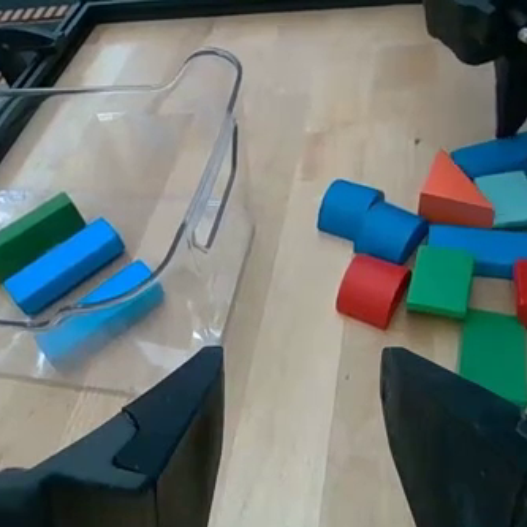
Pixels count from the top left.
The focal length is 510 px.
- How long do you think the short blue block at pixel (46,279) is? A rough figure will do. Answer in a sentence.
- The estimate for the length of the short blue block at pixel (46,279) is 74 millimeters.
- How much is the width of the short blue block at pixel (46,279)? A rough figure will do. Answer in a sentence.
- The estimated width of the short blue block at pixel (46,279) is 27 millimeters.
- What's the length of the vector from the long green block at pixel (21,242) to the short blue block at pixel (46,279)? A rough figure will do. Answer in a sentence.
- The actual distance between the long green block at pixel (21,242) and the short blue block at pixel (46,279) is close to 39 millimeters.
